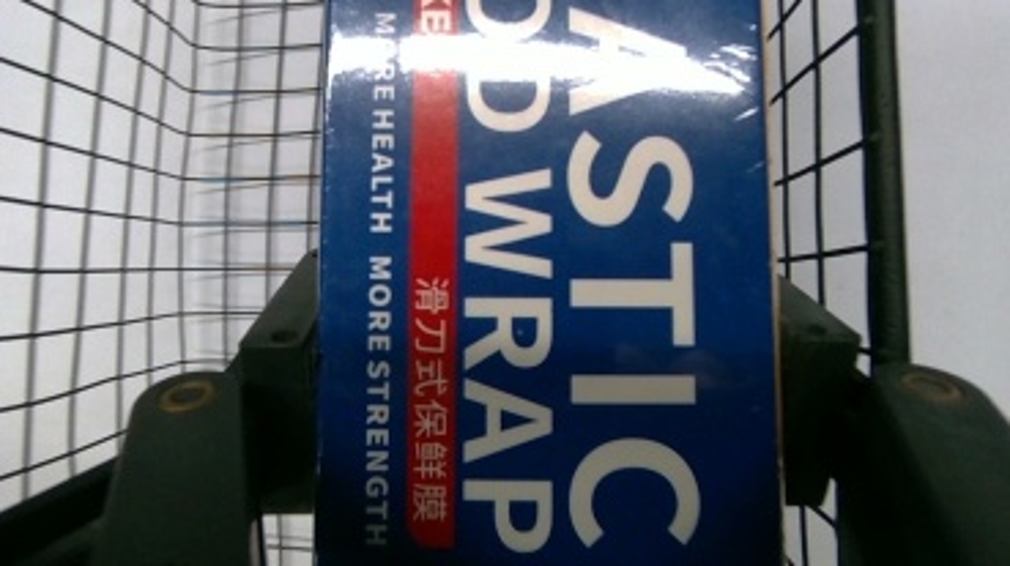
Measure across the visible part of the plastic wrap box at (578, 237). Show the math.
Actual size ≈ 4.3 cm
Edge pixels: (321, 237), (767, 237)
Apparent size = 767 − 321 = 446 px
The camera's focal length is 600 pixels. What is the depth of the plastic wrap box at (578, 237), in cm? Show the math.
Depth = focal length × actual size ÷ apparent size = 600 × 4.3 ÷ 446 = 5.8 cm
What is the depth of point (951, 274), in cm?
14.0
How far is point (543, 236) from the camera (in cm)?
5.7
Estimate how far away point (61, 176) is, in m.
0.185
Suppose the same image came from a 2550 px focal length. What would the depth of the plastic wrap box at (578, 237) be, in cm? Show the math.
Depth = focal length × actual size ÷ apparent size = 2550 × 4.3 ÷ 446 = 24.6 cm
